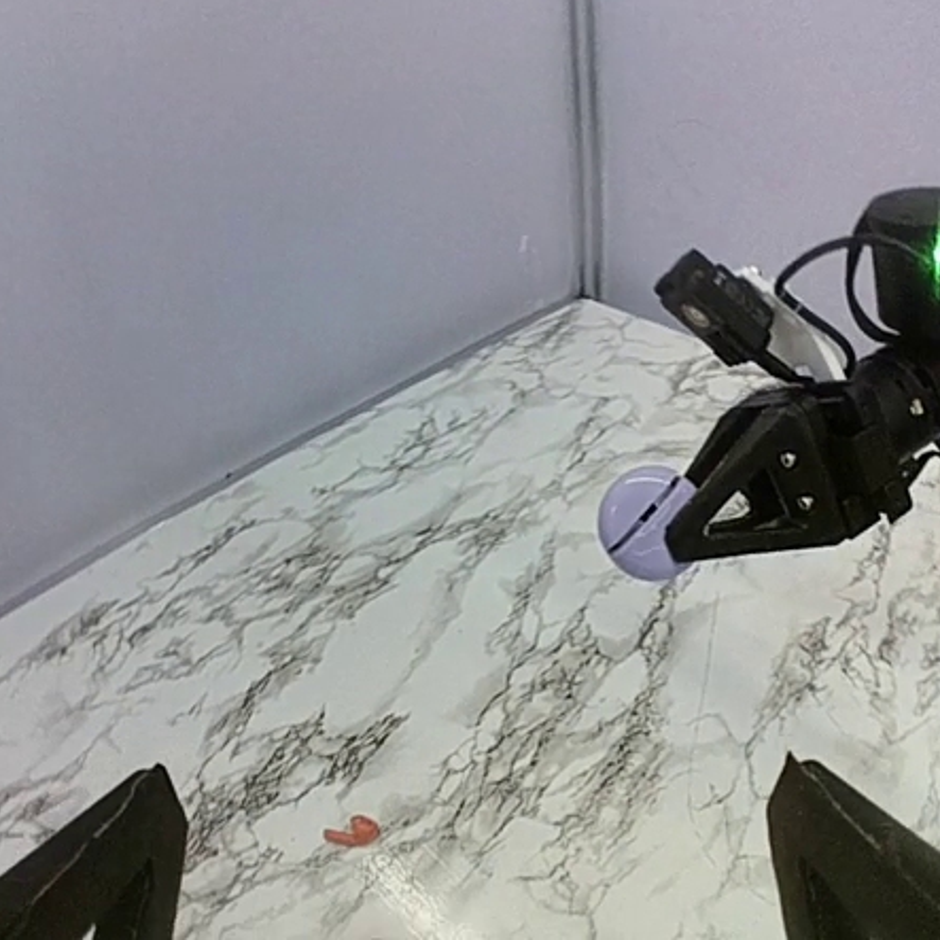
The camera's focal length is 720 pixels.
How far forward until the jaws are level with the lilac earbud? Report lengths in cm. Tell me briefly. The lilac earbud: 20.1cm.
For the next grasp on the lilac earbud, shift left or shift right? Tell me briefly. Right, as far as I can tell.
